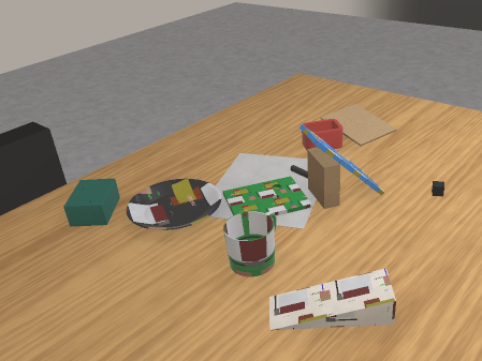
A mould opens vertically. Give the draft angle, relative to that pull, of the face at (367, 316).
Around 0°.

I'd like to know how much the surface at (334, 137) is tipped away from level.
Around 90°.

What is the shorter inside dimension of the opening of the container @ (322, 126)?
Around 48 mm.

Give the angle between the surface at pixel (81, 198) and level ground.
Around 0°.

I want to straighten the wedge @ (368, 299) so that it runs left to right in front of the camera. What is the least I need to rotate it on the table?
Around 2°.

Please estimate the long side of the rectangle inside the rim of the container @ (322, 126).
Around 69 mm.

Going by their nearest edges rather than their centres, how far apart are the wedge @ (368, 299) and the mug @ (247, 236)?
Around 52 mm.

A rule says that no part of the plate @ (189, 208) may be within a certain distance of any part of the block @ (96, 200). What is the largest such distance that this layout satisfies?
Around 35 mm.

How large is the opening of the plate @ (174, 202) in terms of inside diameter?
Around 176 mm.

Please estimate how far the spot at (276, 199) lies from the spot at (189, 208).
Around 170 mm.

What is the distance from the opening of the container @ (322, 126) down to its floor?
Around 39 mm.

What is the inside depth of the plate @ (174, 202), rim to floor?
Around 15 mm.

